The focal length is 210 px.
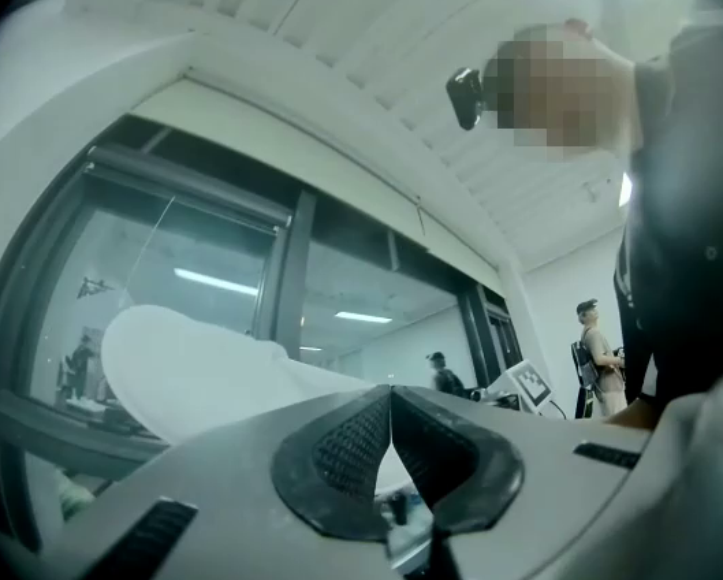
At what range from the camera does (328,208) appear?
99.0cm

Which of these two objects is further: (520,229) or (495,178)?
(520,229)

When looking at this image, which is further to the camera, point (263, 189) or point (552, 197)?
point (552, 197)

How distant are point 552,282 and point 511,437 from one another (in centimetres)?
373.4

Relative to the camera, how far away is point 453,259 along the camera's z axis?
5.084ft

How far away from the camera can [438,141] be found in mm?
1362

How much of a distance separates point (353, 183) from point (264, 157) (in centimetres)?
48.8

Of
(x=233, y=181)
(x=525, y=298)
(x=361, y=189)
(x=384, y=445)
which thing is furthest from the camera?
(x=525, y=298)

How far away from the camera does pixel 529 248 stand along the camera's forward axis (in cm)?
253.0

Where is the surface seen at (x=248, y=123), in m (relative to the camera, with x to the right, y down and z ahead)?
(-0.548, -0.768, 0.758)

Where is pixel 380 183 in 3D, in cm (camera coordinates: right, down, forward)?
(12.0, -71.9, 130.2)

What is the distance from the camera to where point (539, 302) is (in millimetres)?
2506

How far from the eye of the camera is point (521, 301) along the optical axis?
83.83 inches

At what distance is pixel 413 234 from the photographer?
1259 mm

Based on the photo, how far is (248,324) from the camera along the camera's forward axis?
0.658 meters

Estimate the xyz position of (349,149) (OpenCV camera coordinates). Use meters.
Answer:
(-0.092, -0.874, 1.147)

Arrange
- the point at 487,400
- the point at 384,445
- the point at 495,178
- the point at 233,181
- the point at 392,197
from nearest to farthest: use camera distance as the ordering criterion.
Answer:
1. the point at 384,445
2. the point at 487,400
3. the point at 233,181
4. the point at 392,197
5. the point at 495,178

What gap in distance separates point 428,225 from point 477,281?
76.0 cm

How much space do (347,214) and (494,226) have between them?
203.1 cm

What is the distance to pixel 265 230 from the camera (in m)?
0.715

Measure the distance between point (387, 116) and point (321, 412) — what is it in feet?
5.426

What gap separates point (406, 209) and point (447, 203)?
1.549ft
